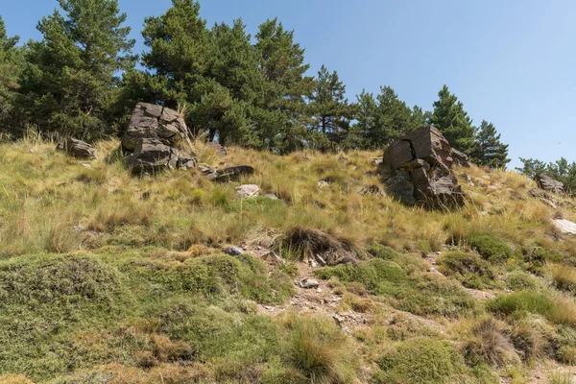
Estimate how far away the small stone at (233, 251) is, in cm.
416.8
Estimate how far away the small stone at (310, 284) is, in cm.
391.2
